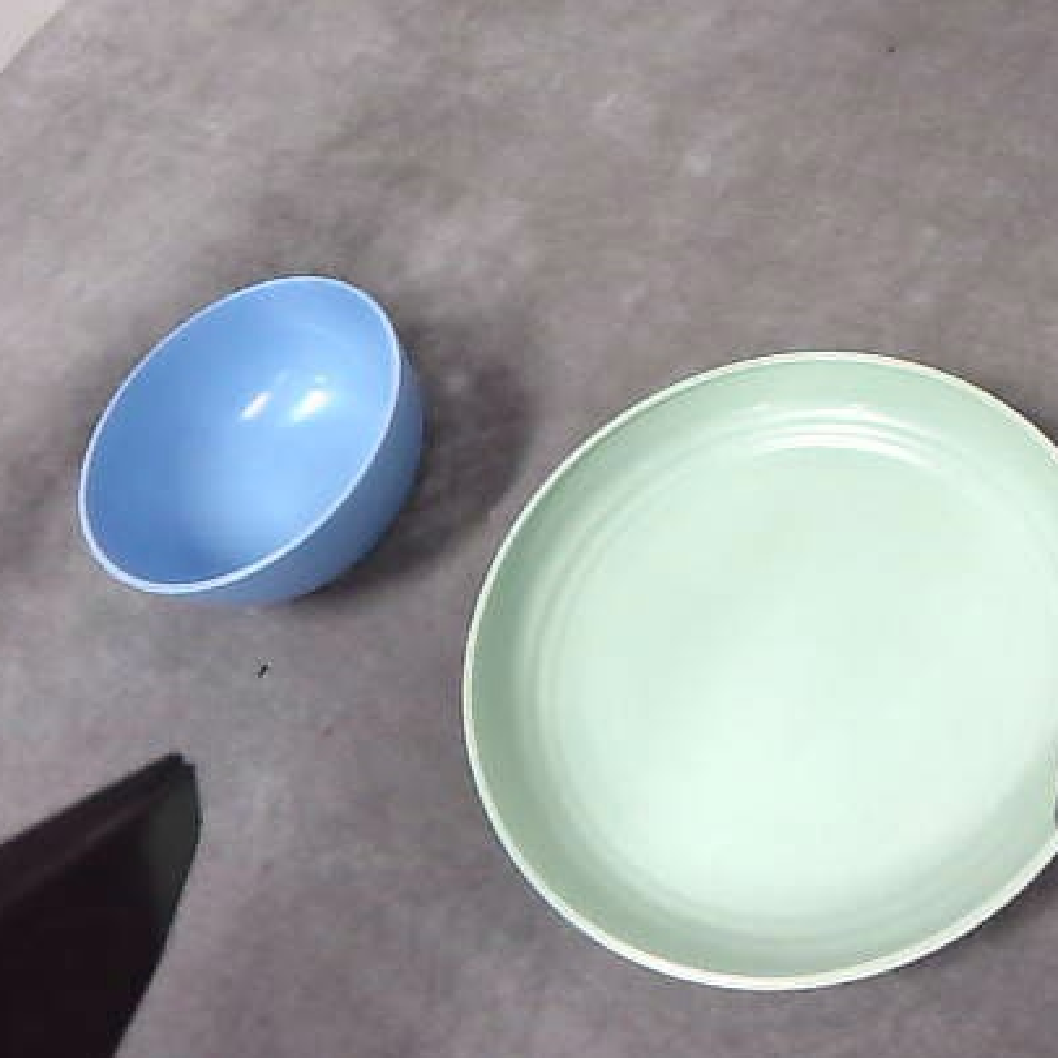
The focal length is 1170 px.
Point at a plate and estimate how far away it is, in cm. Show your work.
Location: (796, 663)
Edge pixels: (631, 959), (959, 381)
Size in the image = sqrt((959 - 631)**2 + (959 - 381)**2) = 665 px
Actual size ~ 19.8 cm
Distance = focal length * actual size / size in the image = 1170 * 19.8 / 665 = 34.8 cm
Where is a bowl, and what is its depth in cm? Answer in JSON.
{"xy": [256, 439], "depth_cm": 49.1}
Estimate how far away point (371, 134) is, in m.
0.589
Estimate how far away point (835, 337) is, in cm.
42.8
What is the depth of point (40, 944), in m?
0.095
